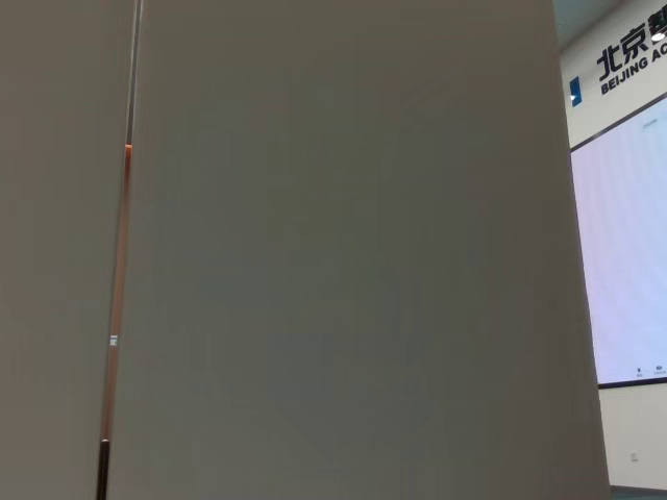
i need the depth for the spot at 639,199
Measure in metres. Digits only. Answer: 5.059
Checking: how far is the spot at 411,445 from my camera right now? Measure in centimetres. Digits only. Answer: 48.9
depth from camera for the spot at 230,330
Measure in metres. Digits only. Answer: 0.457
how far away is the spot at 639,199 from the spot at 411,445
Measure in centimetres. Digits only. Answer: 515.4
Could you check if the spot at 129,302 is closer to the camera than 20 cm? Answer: No
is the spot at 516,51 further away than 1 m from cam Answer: No
